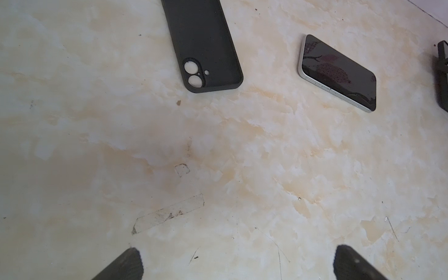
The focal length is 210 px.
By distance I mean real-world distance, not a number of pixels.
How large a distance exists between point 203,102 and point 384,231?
0.952 ft

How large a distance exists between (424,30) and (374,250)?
480 millimetres

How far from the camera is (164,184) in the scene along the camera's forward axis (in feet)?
0.677

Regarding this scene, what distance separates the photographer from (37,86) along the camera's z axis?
19.9cm

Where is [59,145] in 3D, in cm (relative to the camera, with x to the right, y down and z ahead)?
(-14.4, 0.4, 19.2)

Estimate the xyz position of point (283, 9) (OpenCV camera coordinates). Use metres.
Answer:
(0.094, -0.191, 0.318)

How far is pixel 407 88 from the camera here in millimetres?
361

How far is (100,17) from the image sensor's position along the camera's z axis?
233 mm

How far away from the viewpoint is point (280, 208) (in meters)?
0.233

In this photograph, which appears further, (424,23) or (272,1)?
(424,23)

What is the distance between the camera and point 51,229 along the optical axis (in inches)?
6.89

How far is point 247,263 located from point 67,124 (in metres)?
0.213

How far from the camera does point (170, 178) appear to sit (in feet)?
0.687

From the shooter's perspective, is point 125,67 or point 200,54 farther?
point 200,54

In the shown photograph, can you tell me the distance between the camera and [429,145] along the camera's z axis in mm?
337

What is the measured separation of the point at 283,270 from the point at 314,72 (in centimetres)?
24.6

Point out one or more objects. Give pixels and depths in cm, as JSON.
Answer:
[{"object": "phone case", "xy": [199, 32], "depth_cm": 26.0}]

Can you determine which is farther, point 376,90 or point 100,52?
point 376,90
